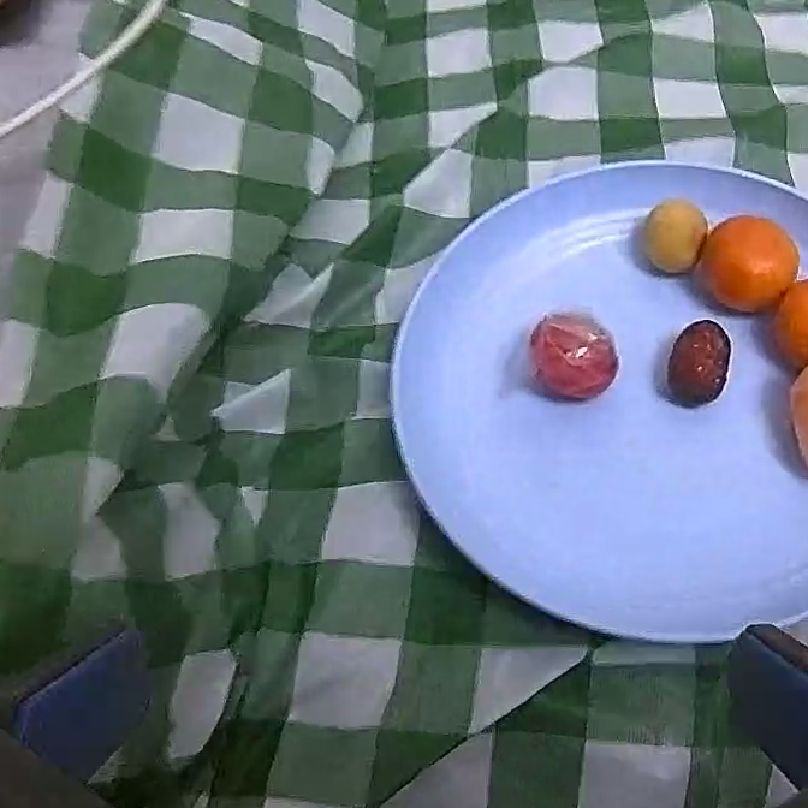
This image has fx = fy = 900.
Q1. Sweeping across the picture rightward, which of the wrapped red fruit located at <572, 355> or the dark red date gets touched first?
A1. the wrapped red fruit

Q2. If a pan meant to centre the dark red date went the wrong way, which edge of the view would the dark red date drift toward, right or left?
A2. right

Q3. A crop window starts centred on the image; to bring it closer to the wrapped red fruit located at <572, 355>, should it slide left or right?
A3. right

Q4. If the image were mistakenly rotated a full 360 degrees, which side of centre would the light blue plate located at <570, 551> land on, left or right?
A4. right

